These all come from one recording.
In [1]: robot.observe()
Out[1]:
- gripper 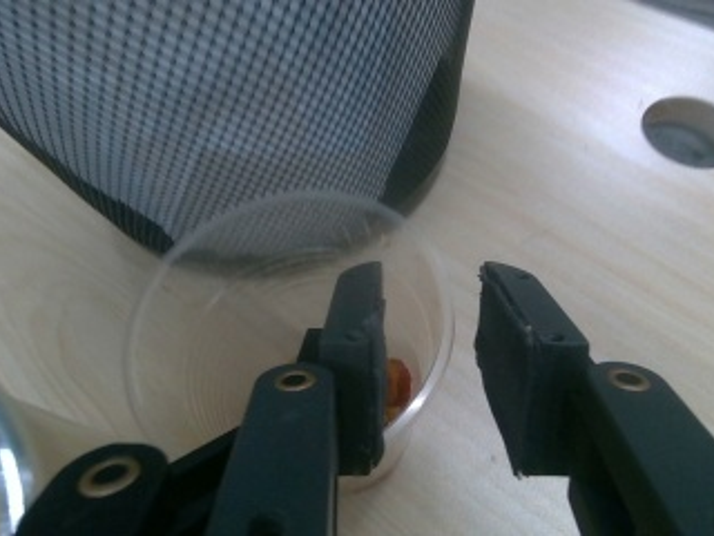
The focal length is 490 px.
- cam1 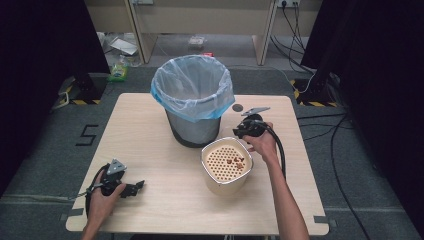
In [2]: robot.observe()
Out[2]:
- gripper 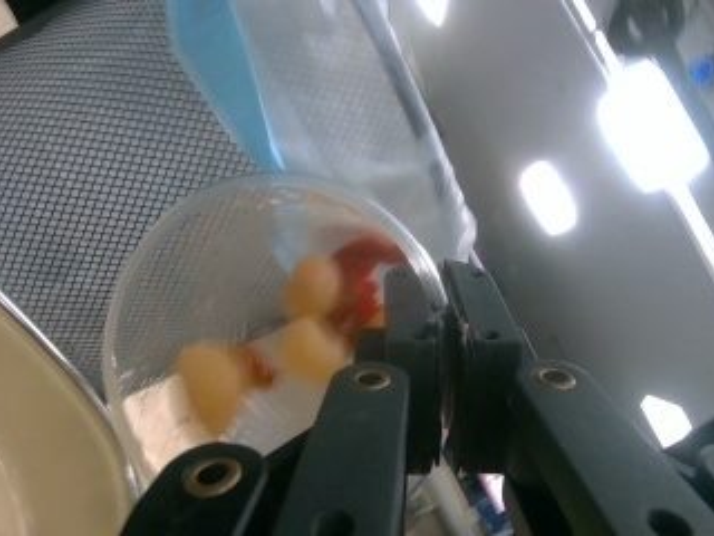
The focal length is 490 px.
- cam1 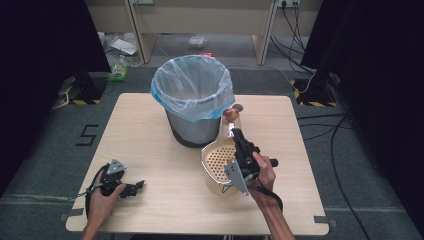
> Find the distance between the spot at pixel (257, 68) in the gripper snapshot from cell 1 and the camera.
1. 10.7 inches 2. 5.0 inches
2
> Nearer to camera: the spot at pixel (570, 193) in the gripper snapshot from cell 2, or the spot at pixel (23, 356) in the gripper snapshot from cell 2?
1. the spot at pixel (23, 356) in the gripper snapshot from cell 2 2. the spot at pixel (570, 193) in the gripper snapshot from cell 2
1
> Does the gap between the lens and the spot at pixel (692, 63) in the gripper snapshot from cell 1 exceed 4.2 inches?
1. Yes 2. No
1
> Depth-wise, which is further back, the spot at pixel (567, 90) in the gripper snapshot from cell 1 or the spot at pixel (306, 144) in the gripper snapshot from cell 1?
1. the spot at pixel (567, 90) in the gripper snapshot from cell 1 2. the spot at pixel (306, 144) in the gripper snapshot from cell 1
1
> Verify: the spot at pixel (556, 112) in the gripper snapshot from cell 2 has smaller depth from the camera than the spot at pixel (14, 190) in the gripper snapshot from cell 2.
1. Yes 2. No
2
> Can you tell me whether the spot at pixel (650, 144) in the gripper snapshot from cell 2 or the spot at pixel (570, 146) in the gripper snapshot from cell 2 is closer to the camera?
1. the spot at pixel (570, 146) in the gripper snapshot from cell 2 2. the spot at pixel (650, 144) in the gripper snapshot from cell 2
2
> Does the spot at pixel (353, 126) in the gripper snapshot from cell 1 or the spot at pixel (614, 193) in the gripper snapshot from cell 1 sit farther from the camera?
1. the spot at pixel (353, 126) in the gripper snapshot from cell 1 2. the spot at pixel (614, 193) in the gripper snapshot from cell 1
2
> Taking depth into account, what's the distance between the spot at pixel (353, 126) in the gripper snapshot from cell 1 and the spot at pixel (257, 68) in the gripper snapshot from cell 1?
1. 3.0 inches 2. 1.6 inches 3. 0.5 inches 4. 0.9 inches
2
